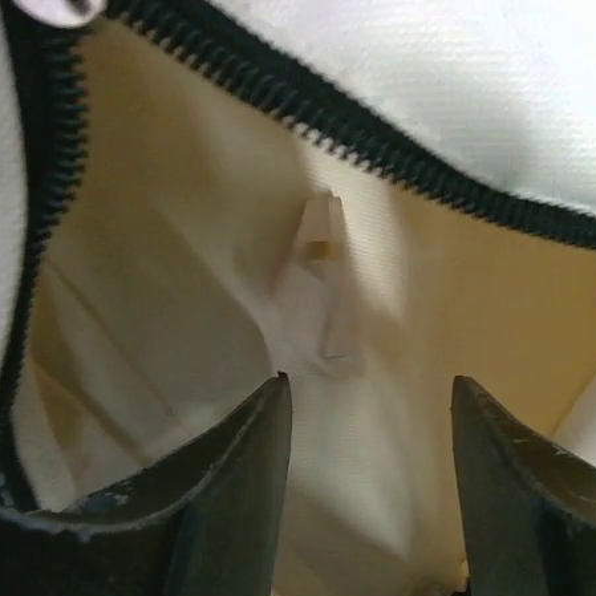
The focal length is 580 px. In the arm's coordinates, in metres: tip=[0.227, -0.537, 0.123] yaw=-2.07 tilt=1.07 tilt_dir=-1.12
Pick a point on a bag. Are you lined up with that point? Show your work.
Bag: pixel (165, 202)
Spot straight below the gripper: (372, 392)
Offset right in the image ≈ -0.040 m
Offset up in the image ≈ 0.048 m
Image right, in the arm's axes = (cos(yaw), sin(yaw)) = (cos(-2.07), sin(-2.07)) = (-0.479, -0.878)
Image up, in the arm's axes = (-sin(yaw), cos(yaw)) = (0.878, -0.479)
Move = offset right × image right + offset up × image up = -0.040 × (-0.479, -0.878) + 0.048 × (0.878, -0.479) = (0.061, 0.012) m
Goal = tip + move = (0.227, -0.537) + (0.061, 0.012) = (0.288, -0.525) m
Distance to move = √(0.061² + 0.012²) = 0.062 m
Lined up (within 0.02 m)? 0.062 ≥ 0.02, so no
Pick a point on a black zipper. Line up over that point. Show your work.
Black zipper: pixel (536, 219)
Spot straight below the gripper: (372, 392)
Offset right in the image ≈ -0.038 m, after correcting for the viewing angle (in raw pixels, the point is right of the landing spot)
Offset up in the image ≈ 0.038 m
Image right, in the arm's axes = (cos(yaw), sin(yaw)) = (cos(-2.07), sin(-2.07)) = (-0.479, -0.878)
Image up, in the arm's axes = (-sin(yaw), cos(yaw)) = (0.878, -0.479)
Move = offset right × image right + offset up × image up = -0.038 × (-0.479, -0.878) + 0.038 × (0.878, -0.479) = (0.052, 0.015) m
Goal = tip + move = (0.227, -0.537) + (0.052, 0.015) = (0.279, -0.522) m
Distance to move = √(0.052² + 0.015²) = 0.054 m
Lined up already (within 0.02 m)? 0.054 ≥ 0.02, so no
